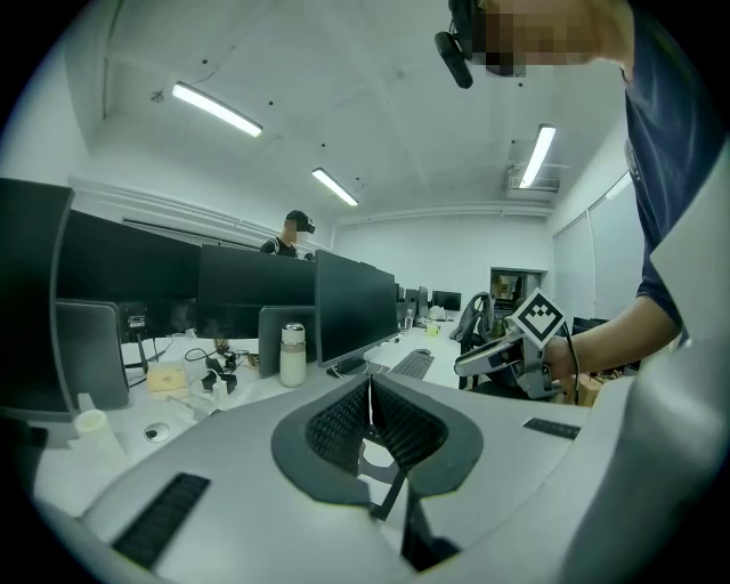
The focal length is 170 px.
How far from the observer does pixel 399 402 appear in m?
0.073

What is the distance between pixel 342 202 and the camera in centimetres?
419.7

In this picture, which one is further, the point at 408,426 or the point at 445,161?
the point at 445,161

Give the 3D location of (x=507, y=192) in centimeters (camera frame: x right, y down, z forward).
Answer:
(266.9, -183.2, 243.0)

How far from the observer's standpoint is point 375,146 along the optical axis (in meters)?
2.408

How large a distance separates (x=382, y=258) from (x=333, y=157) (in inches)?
92.31

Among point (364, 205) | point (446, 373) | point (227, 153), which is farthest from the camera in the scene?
point (364, 205)

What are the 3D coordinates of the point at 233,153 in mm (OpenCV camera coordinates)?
(-2316, -2402, 2102)

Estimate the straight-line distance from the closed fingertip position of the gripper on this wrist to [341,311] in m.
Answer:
0.408

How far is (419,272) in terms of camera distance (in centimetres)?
357.5

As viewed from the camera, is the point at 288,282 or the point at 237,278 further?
the point at 288,282

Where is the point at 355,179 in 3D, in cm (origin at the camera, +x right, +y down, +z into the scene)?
(-20.5, -236.5, 333.1)

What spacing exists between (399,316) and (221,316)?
1.321 metres

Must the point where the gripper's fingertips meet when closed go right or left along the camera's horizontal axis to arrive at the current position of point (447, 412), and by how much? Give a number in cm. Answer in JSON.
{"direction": "right", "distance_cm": 2.4}

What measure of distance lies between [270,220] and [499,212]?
14.942 feet

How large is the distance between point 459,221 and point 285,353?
154.38 inches

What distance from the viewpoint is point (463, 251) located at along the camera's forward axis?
10.478 ft

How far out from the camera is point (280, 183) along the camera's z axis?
3.108 metres

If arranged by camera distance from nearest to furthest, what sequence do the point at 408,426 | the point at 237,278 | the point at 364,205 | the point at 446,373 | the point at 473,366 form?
the point at 408,426 → the point at 473,366 → the point at 237,278 → the point at 446,373 → the point at 364,205

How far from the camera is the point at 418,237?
3638 mm

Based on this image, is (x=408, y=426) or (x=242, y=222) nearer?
(x=408, y=426)

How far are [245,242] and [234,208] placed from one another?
0.780 metres

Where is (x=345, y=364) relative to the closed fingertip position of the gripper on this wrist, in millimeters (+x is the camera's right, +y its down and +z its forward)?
(-86, 241, 531)

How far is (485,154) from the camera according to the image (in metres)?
2.118

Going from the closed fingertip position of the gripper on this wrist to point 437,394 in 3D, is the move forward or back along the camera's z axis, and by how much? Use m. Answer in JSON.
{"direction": "back", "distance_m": 0.039}

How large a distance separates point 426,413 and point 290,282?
0.793 metres

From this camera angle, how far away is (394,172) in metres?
3.025
